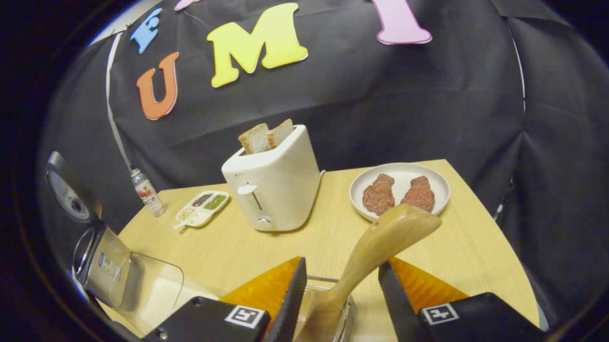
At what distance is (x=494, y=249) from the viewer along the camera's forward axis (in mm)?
175

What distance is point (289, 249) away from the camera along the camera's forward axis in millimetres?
325

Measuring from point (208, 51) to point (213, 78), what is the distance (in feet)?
0.459

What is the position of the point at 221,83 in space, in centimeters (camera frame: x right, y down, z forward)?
(-30.8, -35.1, 61.7)

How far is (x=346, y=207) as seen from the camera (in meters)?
0.388

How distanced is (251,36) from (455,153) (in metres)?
0.821

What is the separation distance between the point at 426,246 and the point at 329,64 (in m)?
0.571

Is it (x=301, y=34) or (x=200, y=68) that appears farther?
(x=200, y=68)

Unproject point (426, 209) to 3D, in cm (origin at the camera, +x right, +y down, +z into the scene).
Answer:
(20.2, 7.3, 28.7)

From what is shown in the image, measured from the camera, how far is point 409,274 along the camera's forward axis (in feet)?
0.326

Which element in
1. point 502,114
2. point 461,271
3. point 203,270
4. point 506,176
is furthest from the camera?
point 506,176

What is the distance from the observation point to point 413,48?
422 millimetres

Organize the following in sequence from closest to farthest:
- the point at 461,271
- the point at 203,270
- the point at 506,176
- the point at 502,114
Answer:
1. the point at 461,271
2. the point at 203,270
3. the point at 502,114
4. the point at 506,176

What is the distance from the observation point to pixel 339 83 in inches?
21.09

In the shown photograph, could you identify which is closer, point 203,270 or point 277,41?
point 203,270

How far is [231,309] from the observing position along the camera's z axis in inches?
2.70

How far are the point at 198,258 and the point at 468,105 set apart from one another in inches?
33.82

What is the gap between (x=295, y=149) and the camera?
366 mm

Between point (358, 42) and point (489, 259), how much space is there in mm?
656

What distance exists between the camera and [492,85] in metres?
0.375

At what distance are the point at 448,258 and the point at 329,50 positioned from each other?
0.637 metres

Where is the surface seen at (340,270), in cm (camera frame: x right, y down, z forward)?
(4.7, 16.3, 25.7)

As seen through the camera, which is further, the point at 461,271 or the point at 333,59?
the point at 333,59
